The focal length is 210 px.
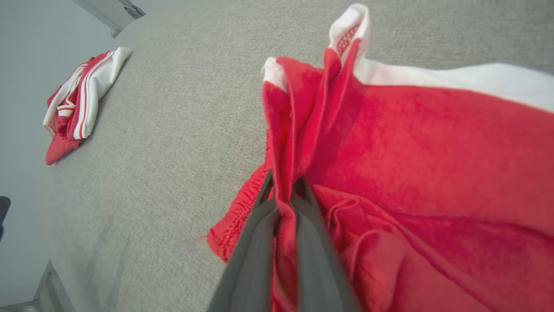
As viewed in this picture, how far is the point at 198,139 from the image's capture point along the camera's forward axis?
201 millimetres

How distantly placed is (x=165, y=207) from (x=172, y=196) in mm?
13

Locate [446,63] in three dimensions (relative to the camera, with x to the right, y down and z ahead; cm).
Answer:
(10.5, -5.8, 13.0)

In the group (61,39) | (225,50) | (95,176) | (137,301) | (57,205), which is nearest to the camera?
(137,301)

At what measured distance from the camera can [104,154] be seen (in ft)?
0.93

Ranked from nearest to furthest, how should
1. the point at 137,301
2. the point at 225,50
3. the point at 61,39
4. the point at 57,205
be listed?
the point at 137,301, the point at 225,50, the point at 57,205, the point at 61,39

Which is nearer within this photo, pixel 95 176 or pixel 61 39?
pixel 95 176

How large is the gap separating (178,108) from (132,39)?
11.10 inches

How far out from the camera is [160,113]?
0.805 feet

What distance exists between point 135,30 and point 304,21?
15.14 inches

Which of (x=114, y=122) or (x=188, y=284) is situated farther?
(x=114, y=122)

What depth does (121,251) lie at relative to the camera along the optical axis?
0.21 meters

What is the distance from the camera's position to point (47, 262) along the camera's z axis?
319 mm

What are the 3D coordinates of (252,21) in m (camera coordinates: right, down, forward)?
(-0.028, -0.149, 0.234)

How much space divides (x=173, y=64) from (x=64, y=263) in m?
0.31

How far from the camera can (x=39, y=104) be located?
2.412 feet

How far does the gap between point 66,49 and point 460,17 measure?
1.15 m

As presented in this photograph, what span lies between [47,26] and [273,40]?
100.9 centimetres

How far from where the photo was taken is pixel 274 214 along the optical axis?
0.245 ft

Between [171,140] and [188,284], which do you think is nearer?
[188,284]

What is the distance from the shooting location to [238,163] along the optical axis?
6.72 inches

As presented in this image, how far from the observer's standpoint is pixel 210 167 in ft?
0.60

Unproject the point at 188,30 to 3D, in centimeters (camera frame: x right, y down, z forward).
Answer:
(-12.4, -17.4, 29.2)
